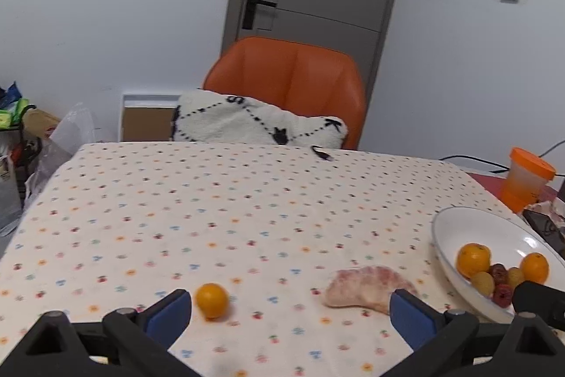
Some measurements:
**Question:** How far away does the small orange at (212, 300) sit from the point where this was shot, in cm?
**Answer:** Roughly 21.9 cm

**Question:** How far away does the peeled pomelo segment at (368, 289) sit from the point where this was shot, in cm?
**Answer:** Roughly 26.5 cm

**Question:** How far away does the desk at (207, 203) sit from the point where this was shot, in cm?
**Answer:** Roughly 35.5 cm

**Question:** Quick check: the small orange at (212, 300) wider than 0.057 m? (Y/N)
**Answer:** N

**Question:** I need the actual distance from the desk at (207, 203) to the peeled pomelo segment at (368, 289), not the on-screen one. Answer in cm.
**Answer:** Roughly 19.6 cm

